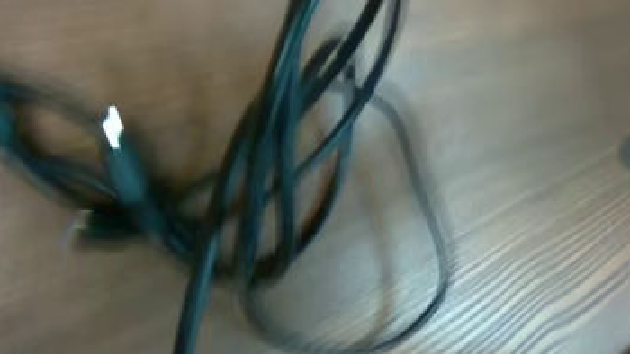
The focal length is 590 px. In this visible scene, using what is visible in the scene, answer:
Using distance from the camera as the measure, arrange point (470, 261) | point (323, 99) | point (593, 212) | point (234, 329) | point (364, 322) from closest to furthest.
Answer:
point (234, 329), point (323, 99), point (364, 322), point (470, 261), point (593, 212)

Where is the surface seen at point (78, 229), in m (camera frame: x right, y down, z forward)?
(-0.092, 0.021, 0.238)

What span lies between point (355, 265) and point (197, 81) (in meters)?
0.132

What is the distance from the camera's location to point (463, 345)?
1.286 feet

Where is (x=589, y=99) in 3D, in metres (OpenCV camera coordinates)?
(0.234, -0.066, 0.483)

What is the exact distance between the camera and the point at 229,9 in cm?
27.5

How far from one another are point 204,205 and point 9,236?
0.078 m

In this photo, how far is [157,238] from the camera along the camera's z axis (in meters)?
0.255

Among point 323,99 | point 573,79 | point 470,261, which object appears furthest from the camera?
point 573,79

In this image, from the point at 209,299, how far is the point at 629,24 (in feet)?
1.528

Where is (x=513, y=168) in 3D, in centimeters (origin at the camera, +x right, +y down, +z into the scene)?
(14.6, -0.7, 41.8)

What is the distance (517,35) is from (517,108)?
52 millimetres

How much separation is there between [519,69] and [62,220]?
32.0 centimetres

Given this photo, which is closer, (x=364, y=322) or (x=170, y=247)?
(x=170, y=247)

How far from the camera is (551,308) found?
46.5 cm

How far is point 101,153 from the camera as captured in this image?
0.794ft

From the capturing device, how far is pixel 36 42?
0.228m

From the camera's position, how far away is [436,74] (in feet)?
1.188

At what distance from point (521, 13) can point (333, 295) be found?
248 mm

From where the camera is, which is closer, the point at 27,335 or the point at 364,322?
the point at 27,335

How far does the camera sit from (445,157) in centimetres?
37.2

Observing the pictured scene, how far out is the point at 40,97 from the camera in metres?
0.229

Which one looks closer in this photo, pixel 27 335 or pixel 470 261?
pixel 27 335
